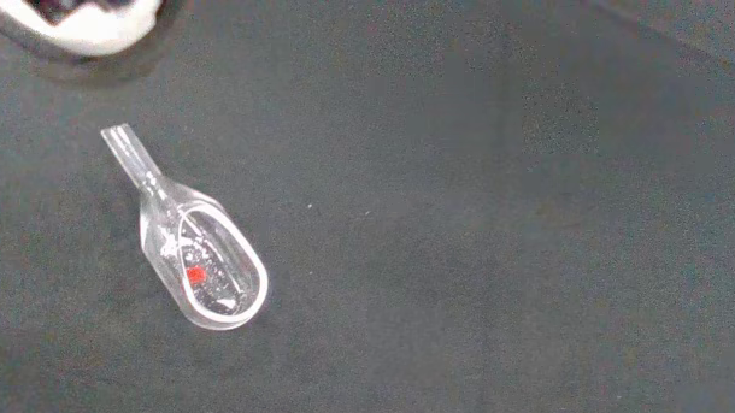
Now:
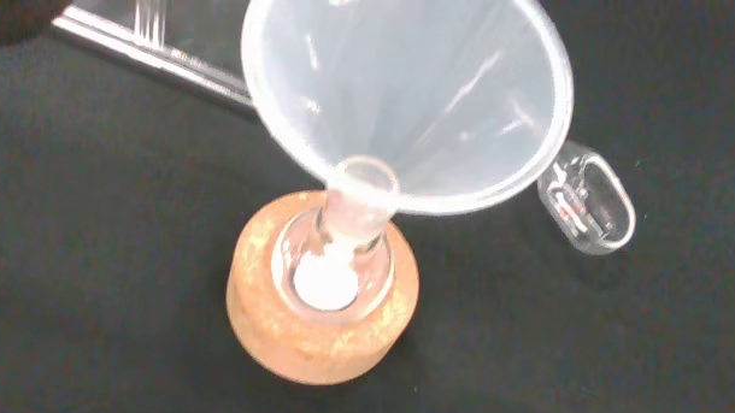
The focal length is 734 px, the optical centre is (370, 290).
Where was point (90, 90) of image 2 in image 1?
out of view
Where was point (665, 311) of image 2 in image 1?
[317, 398]
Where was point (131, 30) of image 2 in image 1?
out of view
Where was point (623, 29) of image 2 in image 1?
[312, 44]
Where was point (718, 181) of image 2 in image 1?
[416, 221]
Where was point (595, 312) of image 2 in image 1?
[210, 411]
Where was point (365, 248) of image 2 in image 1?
out of view
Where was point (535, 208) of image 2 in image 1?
[142, 275]
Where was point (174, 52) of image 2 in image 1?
out of view
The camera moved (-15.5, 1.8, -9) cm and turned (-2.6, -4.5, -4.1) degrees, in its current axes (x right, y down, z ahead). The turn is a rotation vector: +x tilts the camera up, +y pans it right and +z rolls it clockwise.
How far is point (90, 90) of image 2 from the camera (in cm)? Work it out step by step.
Same point in image 1: out of view, so can't triangulate
Depth ≈ 34.6 cm
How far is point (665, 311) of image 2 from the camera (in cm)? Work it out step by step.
Same point in image 1: (317, 398)
Lens distortion: small
Corrected for the turn = (317, 398) rotated by (2.6, 4.5, 4.1) degrees = (369, 362)
Shift in x = 369 - 665 = -296 px
Pixels from centre = 369 - 370 = -1 px
Depth = (focal length · move right - pixels from centre · move ahead) / shift = (734 · (-15.5) - (-1) · (-9)) / (-296) = (-11377 - 9) / (-296) = -11386 / (-296) = 38.5 cm
